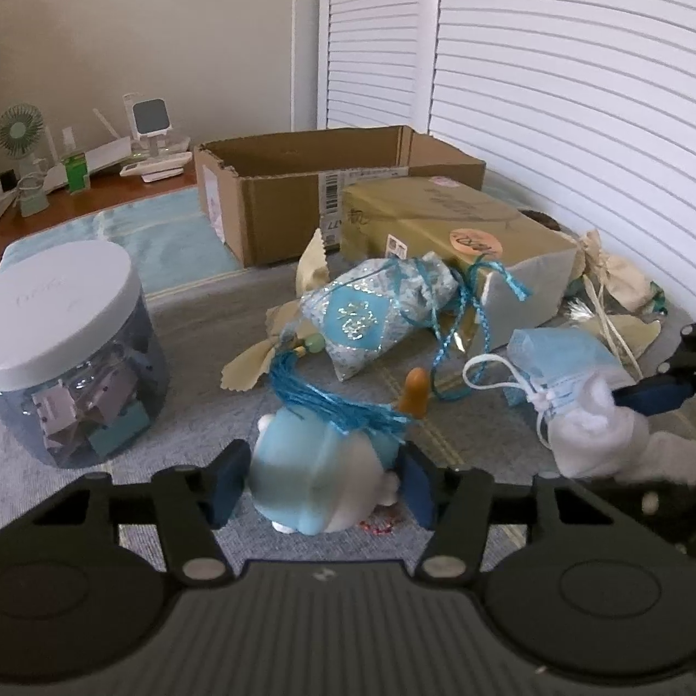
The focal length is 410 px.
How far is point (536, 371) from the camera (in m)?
0.17
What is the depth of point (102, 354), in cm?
14.6
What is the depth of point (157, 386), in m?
0.19
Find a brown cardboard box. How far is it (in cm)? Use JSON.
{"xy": [266, 190], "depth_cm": 24.4}
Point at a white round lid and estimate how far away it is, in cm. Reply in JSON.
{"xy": [56, 306], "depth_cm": 14.0}
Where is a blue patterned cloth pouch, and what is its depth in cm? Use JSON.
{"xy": [369, 309], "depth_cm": 18.7}
